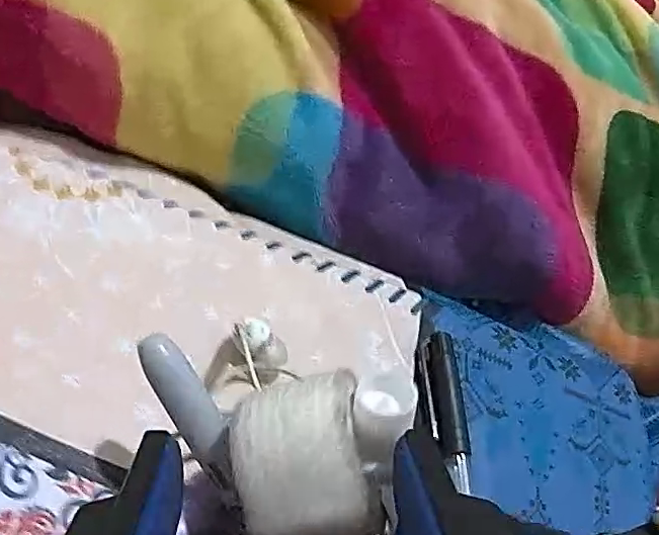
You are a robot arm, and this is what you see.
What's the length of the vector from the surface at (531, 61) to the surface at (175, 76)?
My estimate is 0.18 m.

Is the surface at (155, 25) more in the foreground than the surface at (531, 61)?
yes

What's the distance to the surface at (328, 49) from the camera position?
Roughly 0.28 m from the viewpoint.

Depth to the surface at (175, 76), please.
0.25 m, roughly.

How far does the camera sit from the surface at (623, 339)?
The surface at (623, 339) sits about 0.32 m away.

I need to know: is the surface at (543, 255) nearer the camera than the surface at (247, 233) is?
no

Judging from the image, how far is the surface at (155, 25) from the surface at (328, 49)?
About 0.08 m, straight-line.

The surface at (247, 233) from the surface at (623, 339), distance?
About 0.23 m apart.

